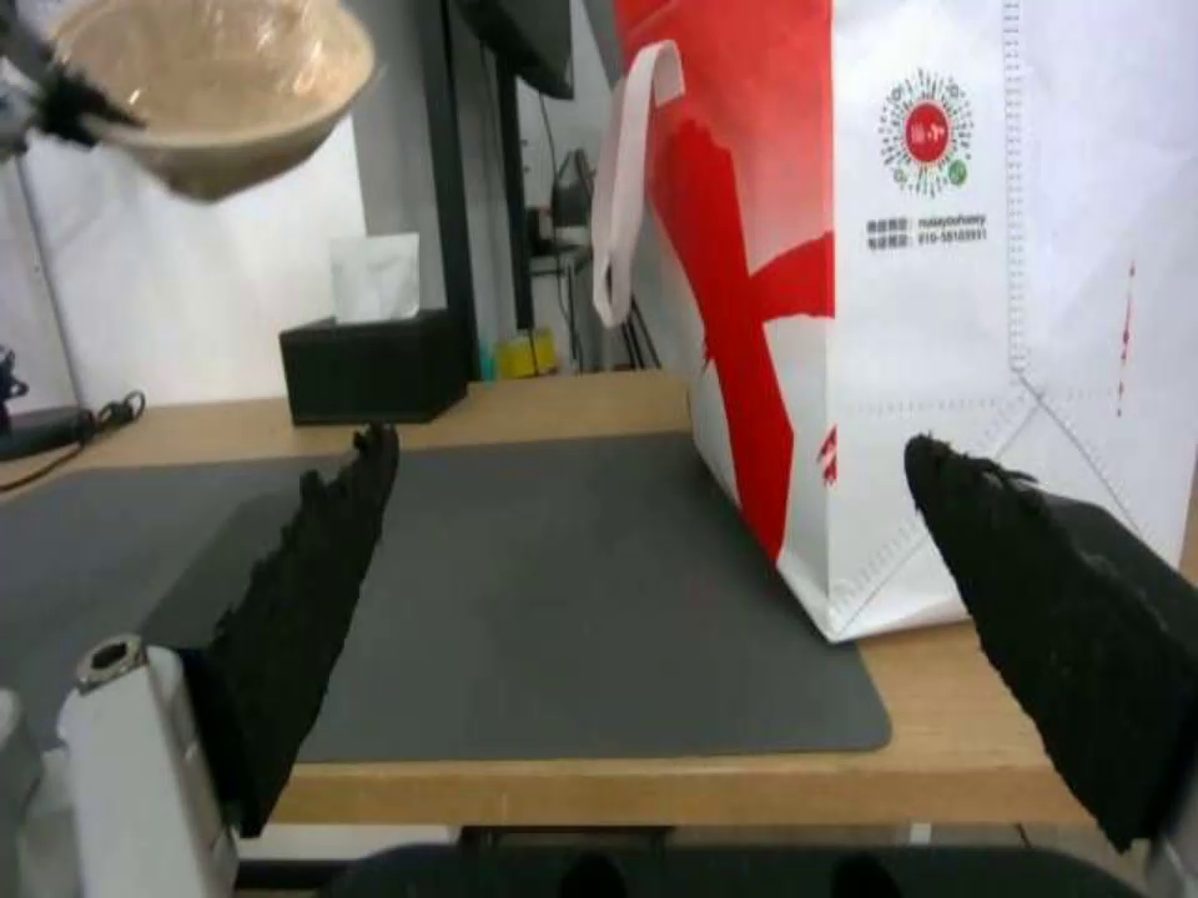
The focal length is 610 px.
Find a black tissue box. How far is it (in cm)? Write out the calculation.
Pixel: (393, 372)
Endpoints: (286, 377), (463, 363)
Size in pixels = sqrt((463 - 286)^2 + (377 - 363)^2) = 178 px
Physical size ≈ 22.3 cm
Depth = focal length * physical size / size in pixels = 610 * 22.3 / 178 = 76.4 cm
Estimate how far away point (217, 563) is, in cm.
8.4
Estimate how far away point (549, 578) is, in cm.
42.8
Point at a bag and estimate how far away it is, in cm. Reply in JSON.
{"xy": [912, 241], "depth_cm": 29.5}
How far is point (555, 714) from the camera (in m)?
0.318
